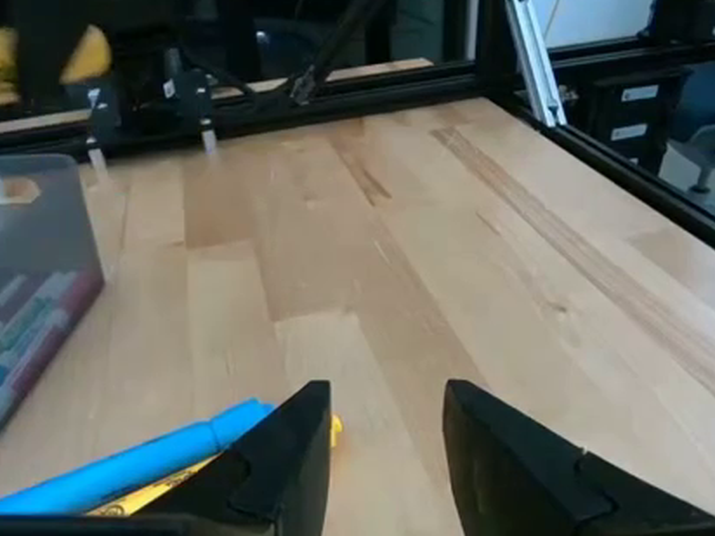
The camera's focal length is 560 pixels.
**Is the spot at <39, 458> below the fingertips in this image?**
Yes.

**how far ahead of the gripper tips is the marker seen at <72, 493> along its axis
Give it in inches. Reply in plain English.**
In the pointing direction, the distance still to close between the jaws and the marker seen at <72, 493> is 3.5 in.

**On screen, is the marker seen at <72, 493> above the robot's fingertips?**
No.

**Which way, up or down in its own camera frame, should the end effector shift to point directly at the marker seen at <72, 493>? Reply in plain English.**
Per the wrist feed, pointing the jaws at the marker seen at <72, 493> needs a move down.

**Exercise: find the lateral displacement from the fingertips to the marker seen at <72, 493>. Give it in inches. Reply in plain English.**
Laterally, the marker seen at <72, 493> lies away from the gripper tips by 4.7 in left.

